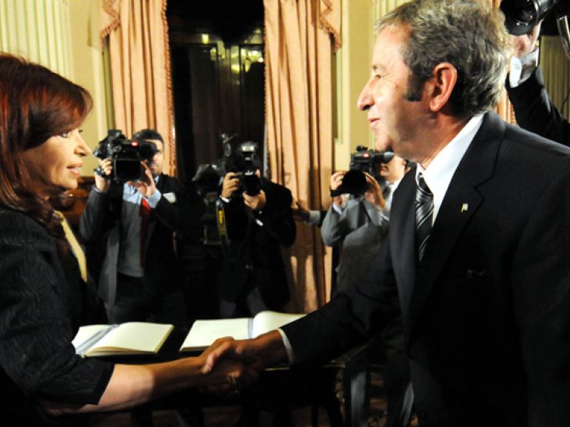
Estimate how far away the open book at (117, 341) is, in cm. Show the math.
Endpoints: (72, 340), (168, 337)
Real size: about 28.2 cm
Size in pixels = sqrt((168 - 72)^2 + (340 - 337)^2) = 96 px
Focal length: about 500 px
Distance = focal length * real size / size in pixels = 500 * 28.2 / 96 = 146.9 cm
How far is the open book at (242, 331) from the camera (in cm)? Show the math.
Endpoints: (188, 332), (302, 316)
Real size: about 36.4 cm
Size in pixels = sqrt((302 - 188)^2 + (332 - 316)^2) = 115 px
Distance = focal length * real size / size in pixels = 500 * 36.4 / 115 = 158.3 cm
